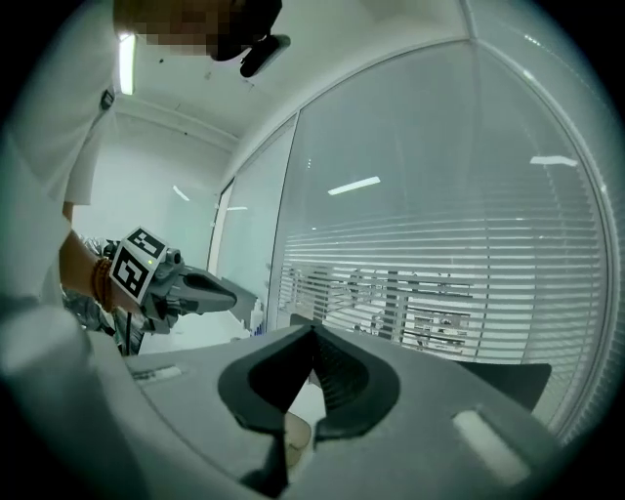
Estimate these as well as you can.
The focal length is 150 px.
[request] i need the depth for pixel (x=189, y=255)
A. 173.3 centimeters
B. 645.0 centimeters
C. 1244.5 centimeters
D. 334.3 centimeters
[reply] A
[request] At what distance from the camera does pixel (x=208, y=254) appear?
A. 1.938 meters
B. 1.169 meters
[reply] A
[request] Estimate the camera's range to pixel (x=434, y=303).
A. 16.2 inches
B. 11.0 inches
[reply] B
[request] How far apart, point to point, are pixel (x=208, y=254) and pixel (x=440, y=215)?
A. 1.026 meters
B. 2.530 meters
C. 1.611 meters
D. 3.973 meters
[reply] B
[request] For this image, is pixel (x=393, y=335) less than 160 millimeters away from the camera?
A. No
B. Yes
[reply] A
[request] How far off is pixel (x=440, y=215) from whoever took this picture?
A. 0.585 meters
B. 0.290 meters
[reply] B
